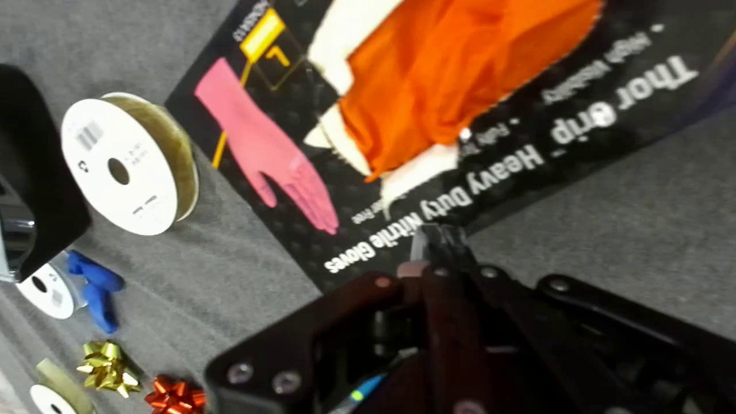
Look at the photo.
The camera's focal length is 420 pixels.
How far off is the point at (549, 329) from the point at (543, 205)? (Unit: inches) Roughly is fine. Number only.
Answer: 5
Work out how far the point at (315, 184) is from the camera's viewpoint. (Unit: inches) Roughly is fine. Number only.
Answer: 7
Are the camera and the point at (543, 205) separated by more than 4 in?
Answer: Yep.
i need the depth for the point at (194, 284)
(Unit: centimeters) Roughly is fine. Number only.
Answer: 35
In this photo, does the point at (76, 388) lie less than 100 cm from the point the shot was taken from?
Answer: Yep.
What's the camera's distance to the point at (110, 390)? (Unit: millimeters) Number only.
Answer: 443
